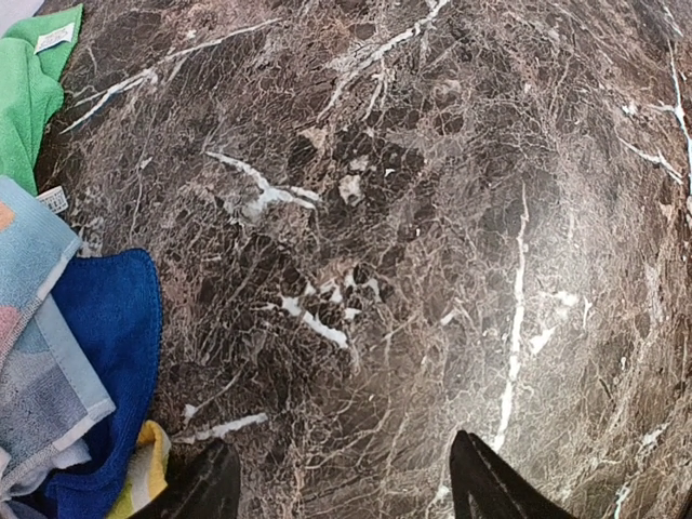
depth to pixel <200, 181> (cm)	19.1
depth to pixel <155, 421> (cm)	17.1
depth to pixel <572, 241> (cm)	18.4
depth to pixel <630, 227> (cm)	18.4
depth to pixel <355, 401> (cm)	17.3
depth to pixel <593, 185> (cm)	18.9
